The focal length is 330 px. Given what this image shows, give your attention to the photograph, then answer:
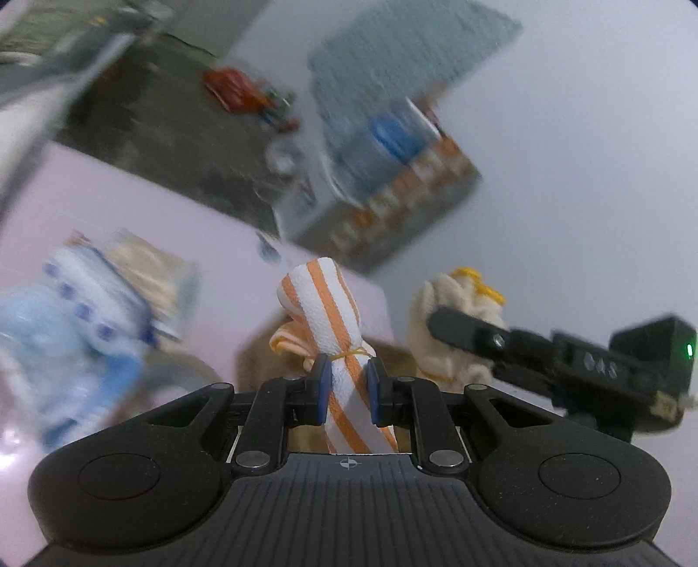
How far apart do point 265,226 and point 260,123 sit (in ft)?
3.103

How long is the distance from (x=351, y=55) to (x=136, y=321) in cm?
213.4

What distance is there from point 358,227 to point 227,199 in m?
0.572

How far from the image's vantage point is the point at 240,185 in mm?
1363

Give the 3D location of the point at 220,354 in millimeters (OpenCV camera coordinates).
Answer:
(-149, 78, 350)

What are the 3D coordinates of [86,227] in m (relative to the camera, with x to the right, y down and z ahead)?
(-0.311, -0.070, 0.288)

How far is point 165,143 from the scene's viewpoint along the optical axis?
1135mm

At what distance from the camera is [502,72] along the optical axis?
1008 millimetres

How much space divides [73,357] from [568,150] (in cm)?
122.4

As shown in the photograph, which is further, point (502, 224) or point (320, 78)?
point (320, 78)

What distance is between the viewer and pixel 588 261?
0.737 metres

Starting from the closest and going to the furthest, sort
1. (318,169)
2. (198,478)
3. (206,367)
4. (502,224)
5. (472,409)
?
(198,478)
(472,409)
(206,367)
(502,224)
(318,169)

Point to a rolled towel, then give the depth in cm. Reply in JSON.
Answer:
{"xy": [325, 305], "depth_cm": 14.2}

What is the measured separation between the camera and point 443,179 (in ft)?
3.126

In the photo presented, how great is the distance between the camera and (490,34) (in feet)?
3.444

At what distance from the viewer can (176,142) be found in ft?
3.885

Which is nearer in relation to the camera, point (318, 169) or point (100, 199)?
point (100, 199)

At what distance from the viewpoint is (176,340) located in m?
0.317
